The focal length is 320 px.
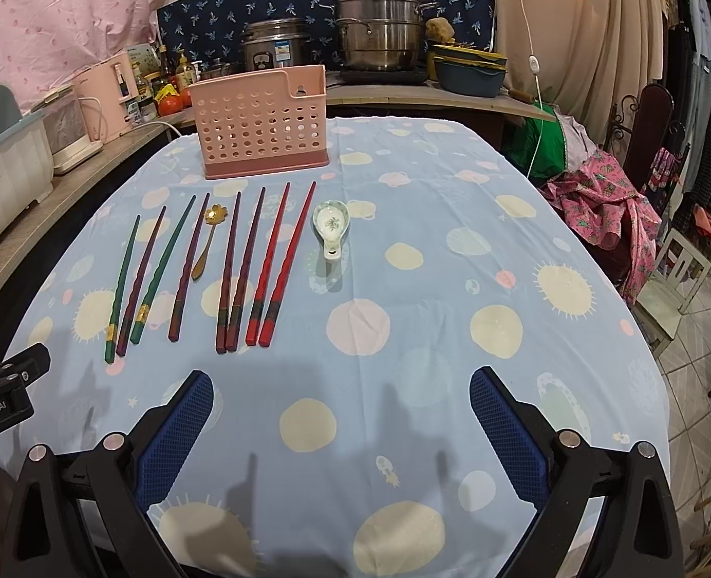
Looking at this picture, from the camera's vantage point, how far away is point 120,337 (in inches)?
8.40

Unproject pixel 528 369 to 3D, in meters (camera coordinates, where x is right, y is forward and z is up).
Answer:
(0.123, 0.198, -0.057)

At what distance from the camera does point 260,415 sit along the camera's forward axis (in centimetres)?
17.9

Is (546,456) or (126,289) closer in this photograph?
(546,456)

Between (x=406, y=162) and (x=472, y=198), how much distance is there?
126 millimetres

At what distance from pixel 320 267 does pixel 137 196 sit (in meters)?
0.34

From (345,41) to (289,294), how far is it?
94.4 centimetres

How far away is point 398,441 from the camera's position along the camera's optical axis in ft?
0.55

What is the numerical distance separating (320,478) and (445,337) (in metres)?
0.13

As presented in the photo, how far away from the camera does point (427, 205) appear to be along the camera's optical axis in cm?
33.9

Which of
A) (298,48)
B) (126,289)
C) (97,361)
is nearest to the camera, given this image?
(97,361)

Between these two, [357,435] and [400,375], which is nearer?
[357,435]

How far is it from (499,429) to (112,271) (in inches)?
14.66

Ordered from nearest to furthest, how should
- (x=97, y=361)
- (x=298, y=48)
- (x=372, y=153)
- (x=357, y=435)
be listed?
(x=357, y=435) < (x=97, y=361) < (x=372, y=153) < (x=298, y=48)

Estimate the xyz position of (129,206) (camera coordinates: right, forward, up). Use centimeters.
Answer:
(-33.3, 37.3, 12.1)

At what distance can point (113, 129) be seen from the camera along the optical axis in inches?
23.67

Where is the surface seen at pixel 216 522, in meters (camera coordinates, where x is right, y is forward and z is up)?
(-0.075, 0.128, -0.130)

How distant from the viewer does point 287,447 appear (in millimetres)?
165

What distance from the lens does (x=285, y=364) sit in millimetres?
206

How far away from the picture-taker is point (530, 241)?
0.30 meters

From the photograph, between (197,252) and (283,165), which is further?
(283,165)

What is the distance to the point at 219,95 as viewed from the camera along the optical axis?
0.33 meters

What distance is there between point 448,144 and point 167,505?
59.3cm
